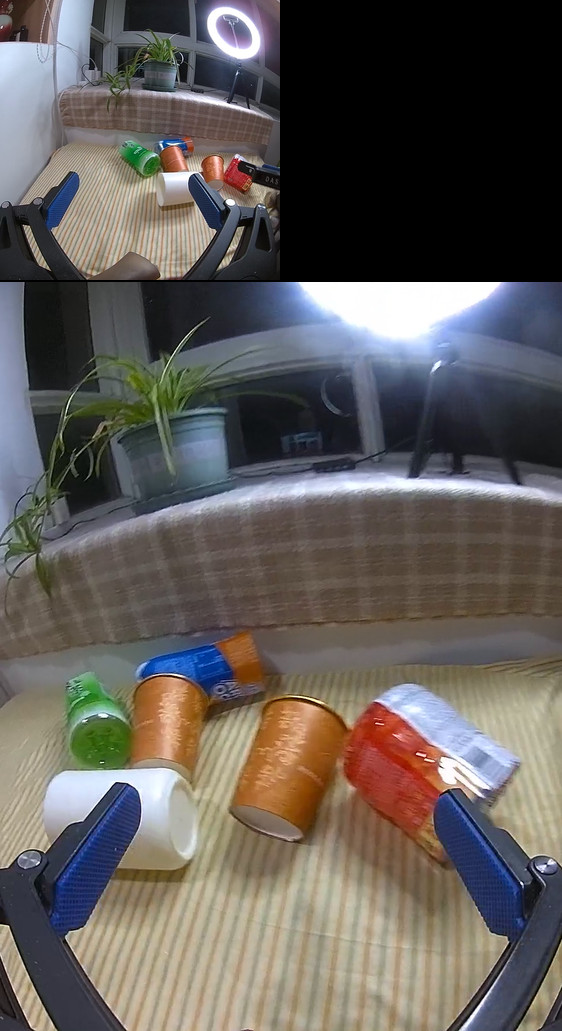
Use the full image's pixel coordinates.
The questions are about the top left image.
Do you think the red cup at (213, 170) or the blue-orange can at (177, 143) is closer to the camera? red cup
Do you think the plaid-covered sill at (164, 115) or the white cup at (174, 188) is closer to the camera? white cup
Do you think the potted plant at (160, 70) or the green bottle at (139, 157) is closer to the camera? green bottle
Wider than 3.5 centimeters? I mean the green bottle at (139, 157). yes
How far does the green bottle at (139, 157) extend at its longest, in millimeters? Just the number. 136
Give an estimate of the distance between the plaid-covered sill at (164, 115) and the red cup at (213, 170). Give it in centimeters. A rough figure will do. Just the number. 23
